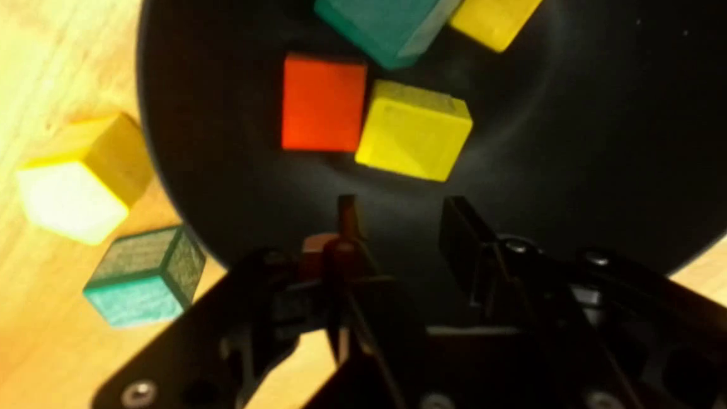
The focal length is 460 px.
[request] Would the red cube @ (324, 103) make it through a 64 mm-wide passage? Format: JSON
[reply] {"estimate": true}
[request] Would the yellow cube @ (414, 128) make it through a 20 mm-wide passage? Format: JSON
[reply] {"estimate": false}
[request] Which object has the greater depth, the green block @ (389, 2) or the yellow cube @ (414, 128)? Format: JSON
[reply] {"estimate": "yellow cube"}
